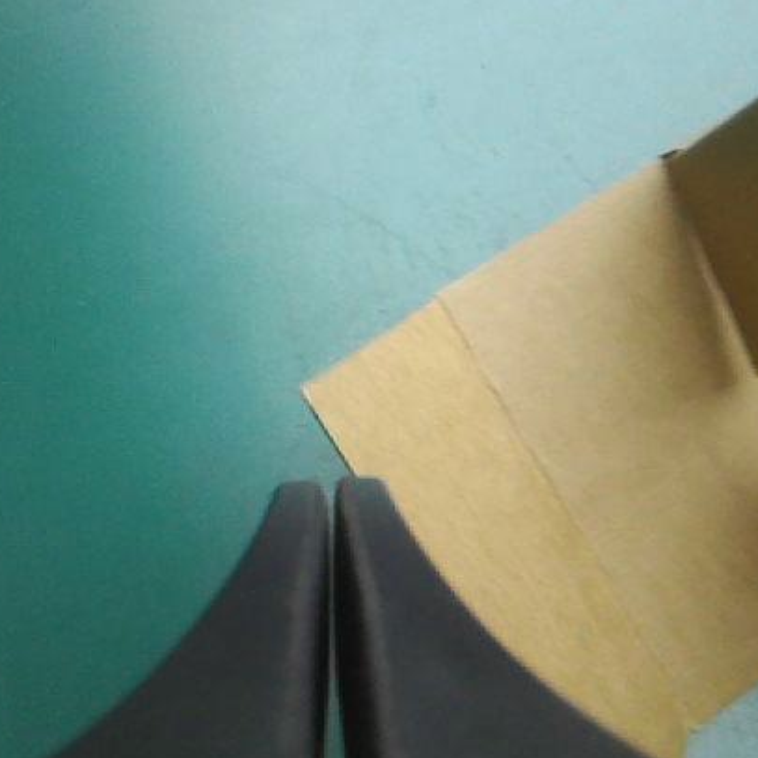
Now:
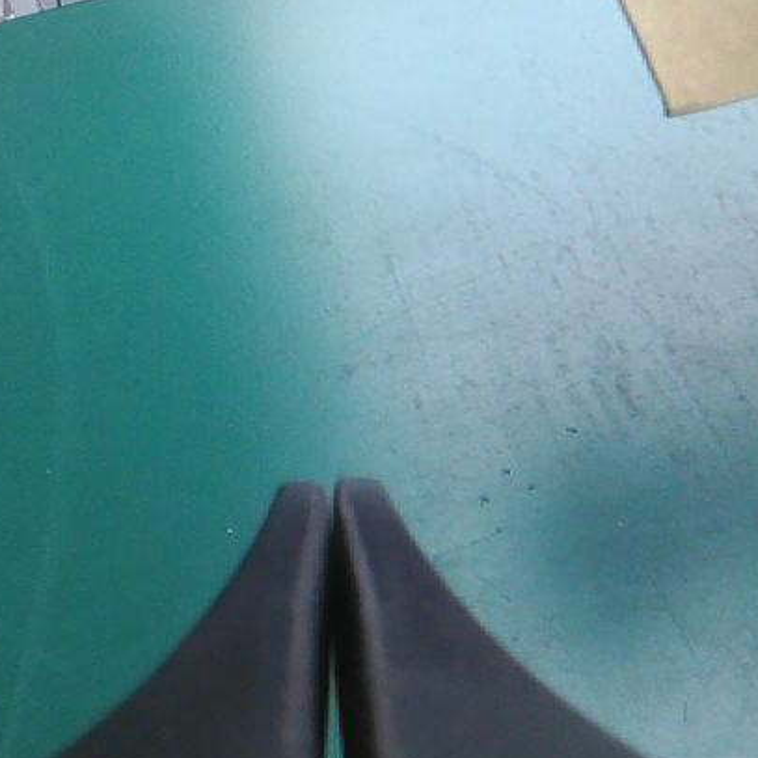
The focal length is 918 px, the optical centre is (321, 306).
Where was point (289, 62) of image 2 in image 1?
[153, 84]
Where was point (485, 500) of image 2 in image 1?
hidden
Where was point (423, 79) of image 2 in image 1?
[300, 106]
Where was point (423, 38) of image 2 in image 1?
[296, 49]
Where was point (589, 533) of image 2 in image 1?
hidden
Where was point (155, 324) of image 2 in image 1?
[47, 444]
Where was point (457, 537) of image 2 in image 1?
hidden
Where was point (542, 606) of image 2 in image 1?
hidden
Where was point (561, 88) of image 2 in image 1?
[443, 117]
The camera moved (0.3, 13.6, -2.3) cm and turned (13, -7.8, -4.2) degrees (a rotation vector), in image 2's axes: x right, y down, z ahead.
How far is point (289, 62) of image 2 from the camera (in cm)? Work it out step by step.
In image 1: (153, 84)
Lens distortion: small
Corrected for the turn = (153, 84) rotated by (-13, 7.8, 4.2) degrees = (292, 292)
Shift in y = 292 − 62 = 230 px
Pixels from centre = 292 − 306 = -14 px
Depth = (focal length × move down − pixels from centre × move ahead) ÷ shift = (918 × 13.6 − (-14) × (-2.3)) ÷ 230 = (12484.8 − 32.2) ÷ 230 = 12452.6 ÷ 230 = 54.1 cm
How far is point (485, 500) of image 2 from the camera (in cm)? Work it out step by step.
In image 1: hidden, so can't triangulate
Depth by eye ≈ 34.5 cm
